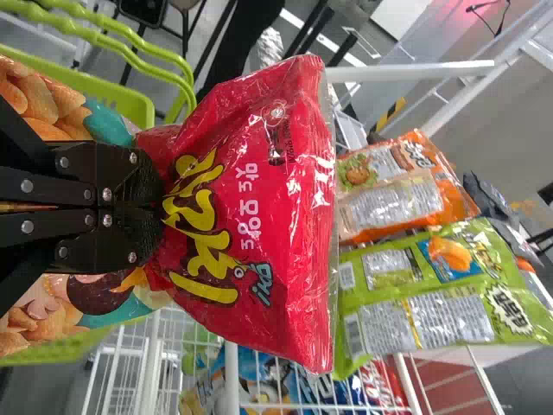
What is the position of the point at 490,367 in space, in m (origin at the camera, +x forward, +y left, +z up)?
(2.215, -1.379, -1.064)

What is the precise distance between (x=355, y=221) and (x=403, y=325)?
147mm

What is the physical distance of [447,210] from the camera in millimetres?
440

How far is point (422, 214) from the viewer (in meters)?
0.444

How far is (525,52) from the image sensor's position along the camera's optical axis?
0.436 meters

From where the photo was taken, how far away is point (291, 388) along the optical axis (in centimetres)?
42.8

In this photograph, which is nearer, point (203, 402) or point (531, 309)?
point (531, 309)

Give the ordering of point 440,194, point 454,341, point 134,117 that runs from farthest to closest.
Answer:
point 134,117 > point 440,194 > point 454,341

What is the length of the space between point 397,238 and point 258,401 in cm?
28.0

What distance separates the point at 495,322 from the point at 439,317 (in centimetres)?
5.2

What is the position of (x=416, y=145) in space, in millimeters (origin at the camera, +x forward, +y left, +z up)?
(500, -200, 88)

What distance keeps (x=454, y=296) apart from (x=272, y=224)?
30.9 cm

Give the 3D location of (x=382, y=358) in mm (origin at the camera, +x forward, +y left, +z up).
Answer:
(444, -134, -201)

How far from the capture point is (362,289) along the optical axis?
1.338 feet

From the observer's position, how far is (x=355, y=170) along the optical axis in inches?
19.48

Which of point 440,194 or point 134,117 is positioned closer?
point 440,194

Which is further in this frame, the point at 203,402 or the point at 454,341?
the point at 203,402

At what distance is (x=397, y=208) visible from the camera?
45.1 centimetres

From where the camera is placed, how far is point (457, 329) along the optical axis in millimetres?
344

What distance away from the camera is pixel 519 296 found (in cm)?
35.7

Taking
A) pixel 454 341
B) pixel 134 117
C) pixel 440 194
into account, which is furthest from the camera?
pixel 134 117

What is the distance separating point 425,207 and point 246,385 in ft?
1.092

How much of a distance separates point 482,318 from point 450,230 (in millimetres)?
125
